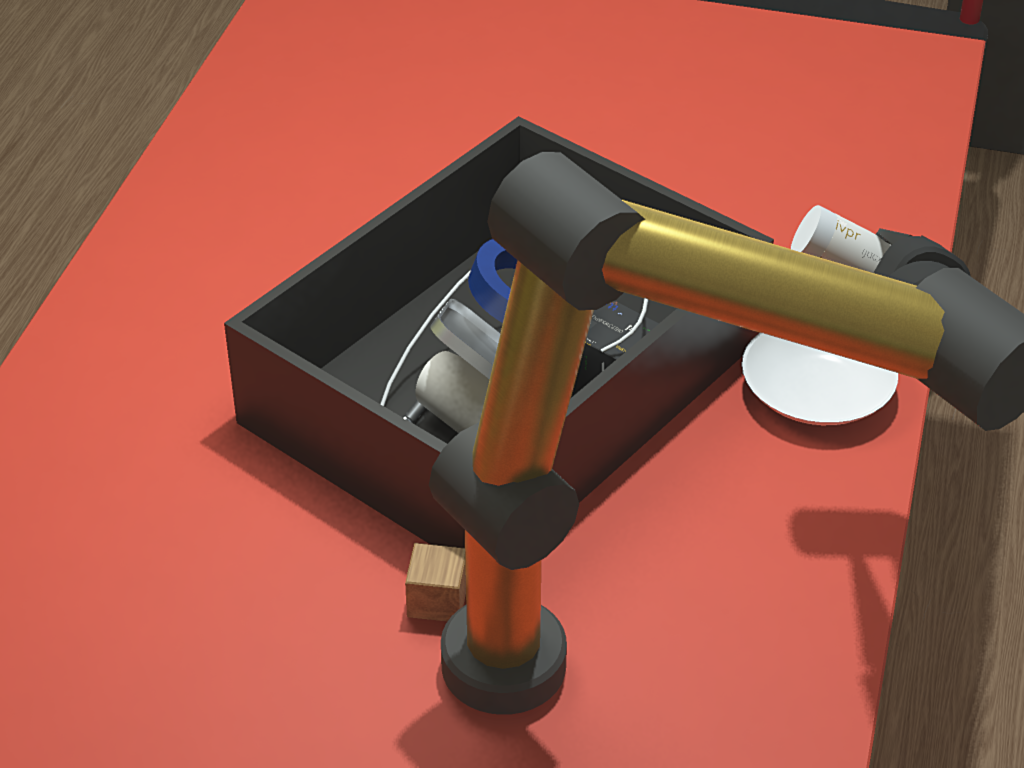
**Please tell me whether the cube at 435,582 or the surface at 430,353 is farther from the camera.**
The surface at 430,353

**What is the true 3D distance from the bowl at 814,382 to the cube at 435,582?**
Around 0.44 m

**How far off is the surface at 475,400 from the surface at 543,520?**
Around 0.31 m

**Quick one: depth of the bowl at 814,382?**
Around 1.85 m

